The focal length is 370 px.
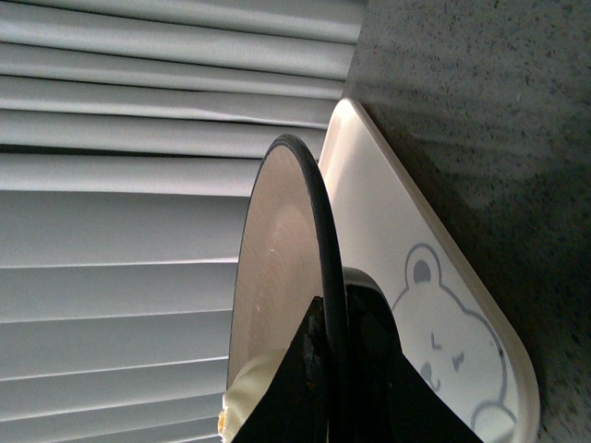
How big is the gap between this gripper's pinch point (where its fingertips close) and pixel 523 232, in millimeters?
89

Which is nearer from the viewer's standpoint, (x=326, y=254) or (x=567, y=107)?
(x=326, y=254)

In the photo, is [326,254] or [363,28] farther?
[363,28]

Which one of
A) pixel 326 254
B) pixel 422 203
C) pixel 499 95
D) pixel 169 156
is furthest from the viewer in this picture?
pixel 169 156

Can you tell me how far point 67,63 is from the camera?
10.98 inches

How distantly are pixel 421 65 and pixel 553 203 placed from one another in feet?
0.40

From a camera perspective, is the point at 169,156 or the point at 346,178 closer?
the point at 346,178

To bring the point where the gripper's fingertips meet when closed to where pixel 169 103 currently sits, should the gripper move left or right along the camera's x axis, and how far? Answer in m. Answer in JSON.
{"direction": "left", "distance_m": 0.115}

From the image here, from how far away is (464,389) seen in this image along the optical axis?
161 mm

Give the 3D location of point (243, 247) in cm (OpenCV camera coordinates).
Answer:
(-3.4, 1.4, 23.8)

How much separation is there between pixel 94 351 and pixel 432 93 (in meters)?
0.60

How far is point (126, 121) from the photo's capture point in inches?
12.56

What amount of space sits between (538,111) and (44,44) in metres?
0.32

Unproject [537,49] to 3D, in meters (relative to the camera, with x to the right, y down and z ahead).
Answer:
(0.090, -0.066, 0.135)

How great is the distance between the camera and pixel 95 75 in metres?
0.29

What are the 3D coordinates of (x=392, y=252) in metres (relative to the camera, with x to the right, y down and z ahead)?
(0.061, 0.017, 0.231)

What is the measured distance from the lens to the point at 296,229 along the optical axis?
17.6 centimetres

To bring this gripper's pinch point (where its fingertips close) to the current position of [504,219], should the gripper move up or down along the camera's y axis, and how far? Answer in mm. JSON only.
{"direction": "up", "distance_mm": 25}

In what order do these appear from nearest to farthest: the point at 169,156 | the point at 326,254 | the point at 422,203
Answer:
the point at 326,254, the point at 422,203, the point at 169,156

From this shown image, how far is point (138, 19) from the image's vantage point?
0.27 meters

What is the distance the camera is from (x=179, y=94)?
31.0cm

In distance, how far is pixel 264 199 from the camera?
0.20 meters

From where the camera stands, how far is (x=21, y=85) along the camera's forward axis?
28.2cm

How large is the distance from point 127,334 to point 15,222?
0.27m

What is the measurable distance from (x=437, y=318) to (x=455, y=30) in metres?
0.14

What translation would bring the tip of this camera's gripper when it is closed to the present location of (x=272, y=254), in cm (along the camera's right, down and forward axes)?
(-2.1, -0.7, 10.6)

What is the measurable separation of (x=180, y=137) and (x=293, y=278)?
0.21 metres
